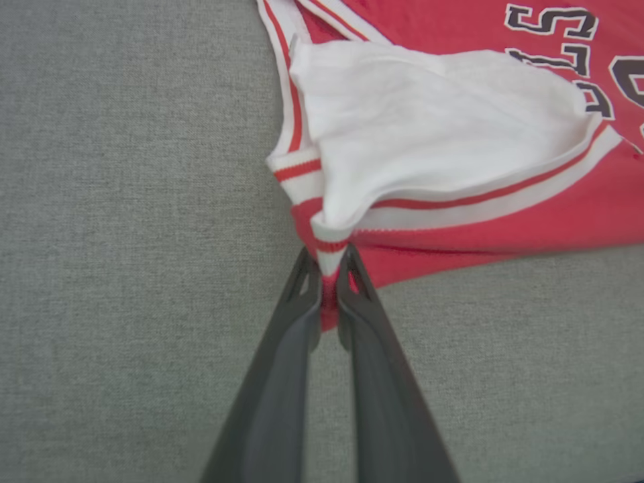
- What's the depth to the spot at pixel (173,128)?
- 15.0 centimetres
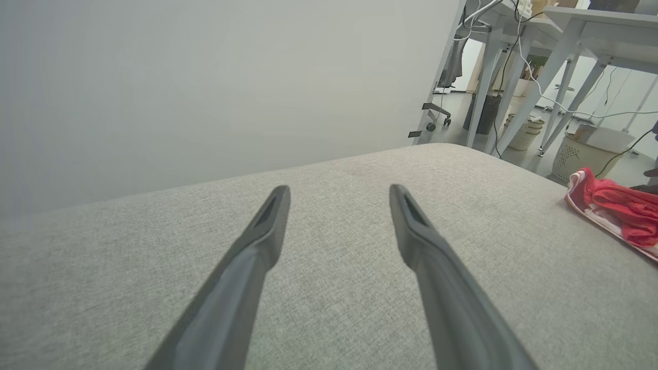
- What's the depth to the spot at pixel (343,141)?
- 66.6 centimetres
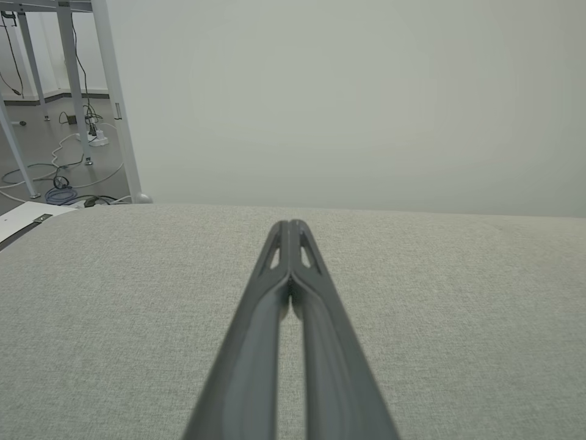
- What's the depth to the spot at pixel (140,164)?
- 66.6 centimetres
